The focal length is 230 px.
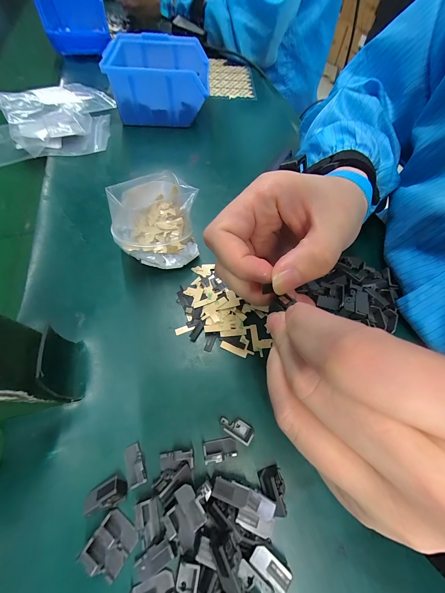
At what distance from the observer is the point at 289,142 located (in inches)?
28.50

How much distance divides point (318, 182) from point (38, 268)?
237mm

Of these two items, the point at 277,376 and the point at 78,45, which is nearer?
the point at 277,376

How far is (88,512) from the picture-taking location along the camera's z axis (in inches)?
5.03

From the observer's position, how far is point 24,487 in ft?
0.433

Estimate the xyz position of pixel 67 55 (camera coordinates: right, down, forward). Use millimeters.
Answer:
(-306, -476, 455)

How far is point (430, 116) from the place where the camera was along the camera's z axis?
0.194m

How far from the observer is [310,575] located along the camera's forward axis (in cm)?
12.5

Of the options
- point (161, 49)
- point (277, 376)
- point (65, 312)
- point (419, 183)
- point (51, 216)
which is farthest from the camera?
point (161, 49)

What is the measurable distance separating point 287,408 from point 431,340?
16.5 cm

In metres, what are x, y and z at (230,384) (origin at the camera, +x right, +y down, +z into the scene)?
(0.006, 0.066, 0.174)

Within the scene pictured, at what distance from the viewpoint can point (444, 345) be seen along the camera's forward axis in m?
0.171

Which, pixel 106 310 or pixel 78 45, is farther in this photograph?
pixel 78 45

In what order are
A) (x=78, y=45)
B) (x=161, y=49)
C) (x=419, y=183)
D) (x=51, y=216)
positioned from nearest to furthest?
(x=419, y=183), (x=51, y=216), (x=161, y=49), (x=78, y=45)

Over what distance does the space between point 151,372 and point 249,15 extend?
2.011ft

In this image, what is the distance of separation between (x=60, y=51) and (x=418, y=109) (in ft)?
2.075

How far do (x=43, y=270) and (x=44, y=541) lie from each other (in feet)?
0.614

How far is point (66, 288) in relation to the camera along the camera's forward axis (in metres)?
0.200

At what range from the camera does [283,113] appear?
62.2 cm

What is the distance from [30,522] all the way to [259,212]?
0.212m

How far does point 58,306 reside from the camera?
189 mm

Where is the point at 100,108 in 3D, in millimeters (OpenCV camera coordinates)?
(-177, -274, 336)
